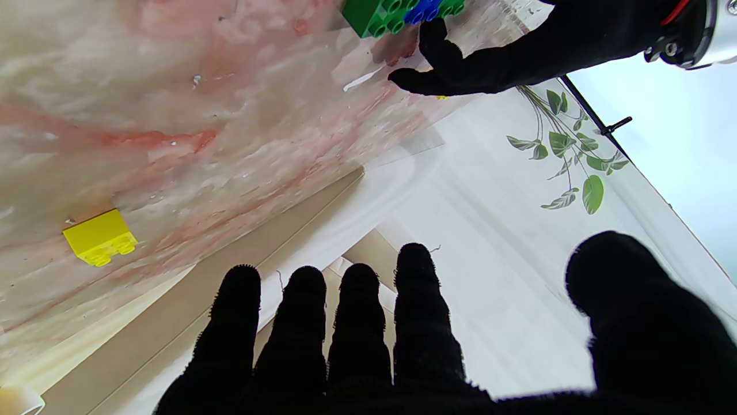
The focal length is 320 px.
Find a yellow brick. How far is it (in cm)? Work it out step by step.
Position in the image: (101, 236)
Endpoints: (90, 218), (111, 260)
Apparent size = √((111 − 90)² + (260 − 218)²) = 47 px
Real size ≈ 3.3 cm
Depth = focal length × real size / apparent size = 320 × 3.3 / 47 = 22.5 cm
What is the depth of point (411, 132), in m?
0.647
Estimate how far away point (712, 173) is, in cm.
82.8
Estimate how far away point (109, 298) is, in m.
0.371
